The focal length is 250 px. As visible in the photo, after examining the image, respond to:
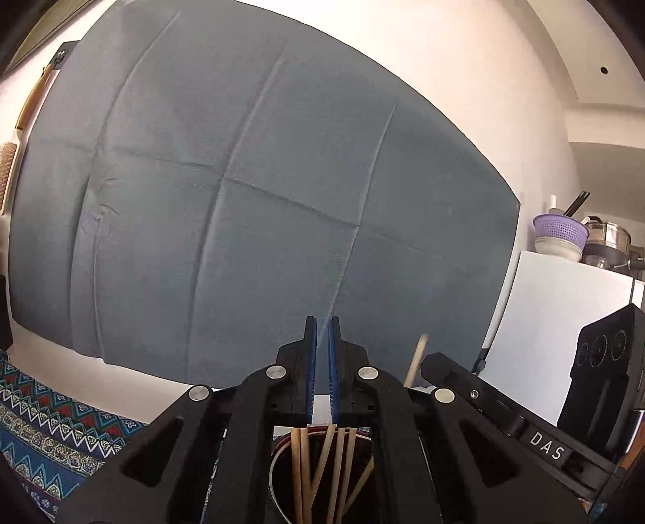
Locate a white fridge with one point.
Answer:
(556, 323)

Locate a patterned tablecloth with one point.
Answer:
(48,419)

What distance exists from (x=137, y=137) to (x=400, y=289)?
0.478m

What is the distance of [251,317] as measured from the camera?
0.332 metres

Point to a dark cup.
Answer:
[278,456]

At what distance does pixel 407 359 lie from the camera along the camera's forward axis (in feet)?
1.591

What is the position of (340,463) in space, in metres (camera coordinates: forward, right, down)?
(0.125, 0.013, 0.134)

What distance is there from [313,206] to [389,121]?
0.204m

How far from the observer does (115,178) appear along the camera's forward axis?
22.2 cm

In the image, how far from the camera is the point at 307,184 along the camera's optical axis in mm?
328

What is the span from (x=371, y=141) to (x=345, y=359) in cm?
35.7

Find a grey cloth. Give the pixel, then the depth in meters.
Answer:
(262, 202), 0.308 meters

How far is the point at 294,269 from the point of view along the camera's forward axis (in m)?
0.343

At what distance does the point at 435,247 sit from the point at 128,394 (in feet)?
2.012

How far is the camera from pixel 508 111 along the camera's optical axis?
52.3 cm

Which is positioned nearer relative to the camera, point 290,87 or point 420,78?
point 290,87

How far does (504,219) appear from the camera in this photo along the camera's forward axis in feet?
1.873

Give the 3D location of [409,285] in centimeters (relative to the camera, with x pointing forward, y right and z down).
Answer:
(43.8, 16.3, 4.2)

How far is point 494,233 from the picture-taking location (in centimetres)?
55.1

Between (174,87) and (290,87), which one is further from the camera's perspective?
(290,87)

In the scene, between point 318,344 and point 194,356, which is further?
point 318,344
